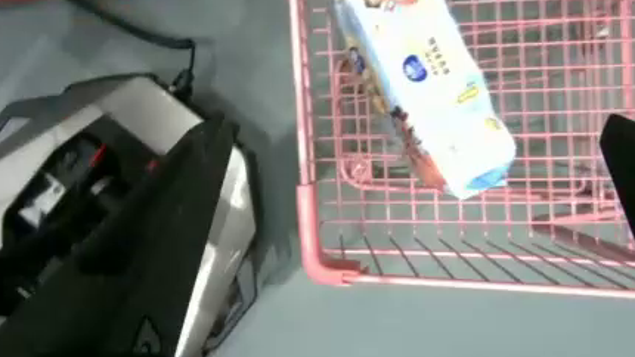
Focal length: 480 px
how far away is the spot at pixel (x=34, y=55) from the camera in this shot
(Unit: centimeters) Roughly is fine. Reply in plain English. Answer: Its depth is about 113 centimetres.
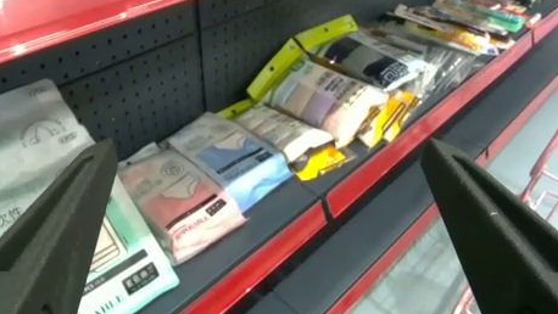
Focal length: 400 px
how far away is the spot at pixel (x=512, y=173) from the camera in this shot
(Unit: centimeters) Roughly is fine. Reply in plain English. Answer: Its depth is about 153 centimetres.
